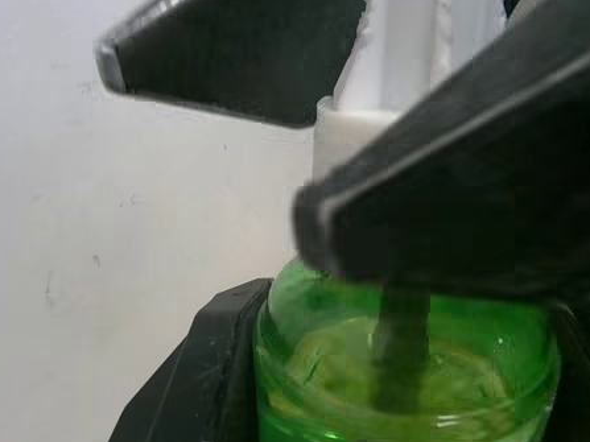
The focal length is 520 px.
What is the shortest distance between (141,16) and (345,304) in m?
0.043

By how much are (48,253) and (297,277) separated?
6.71 inches

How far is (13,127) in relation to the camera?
0.637 ft

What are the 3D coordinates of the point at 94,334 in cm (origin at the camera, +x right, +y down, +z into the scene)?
(-9.1, 5.2, 24.3)

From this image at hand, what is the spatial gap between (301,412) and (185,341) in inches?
0.73

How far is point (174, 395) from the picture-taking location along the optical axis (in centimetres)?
6.3

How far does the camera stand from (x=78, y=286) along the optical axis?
23.1 cm

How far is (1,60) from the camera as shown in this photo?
0.613 ft

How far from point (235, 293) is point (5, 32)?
0.157m

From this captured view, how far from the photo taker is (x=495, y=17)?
0.187 ft

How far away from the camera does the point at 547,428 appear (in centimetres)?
6.9

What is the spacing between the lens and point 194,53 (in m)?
0.067

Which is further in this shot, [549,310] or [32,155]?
[32,155]

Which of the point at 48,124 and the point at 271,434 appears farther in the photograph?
the point at 48,124

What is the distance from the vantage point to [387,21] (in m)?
0.059

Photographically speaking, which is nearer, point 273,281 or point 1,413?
point 273,281

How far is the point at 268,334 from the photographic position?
0.071m

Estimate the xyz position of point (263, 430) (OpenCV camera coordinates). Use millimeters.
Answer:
(-4, 29, 71)

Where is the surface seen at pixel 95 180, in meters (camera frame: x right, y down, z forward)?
(-0.085, -0.017, 0.232)

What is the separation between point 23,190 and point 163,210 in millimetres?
84

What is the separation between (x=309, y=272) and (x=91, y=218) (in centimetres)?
18.3
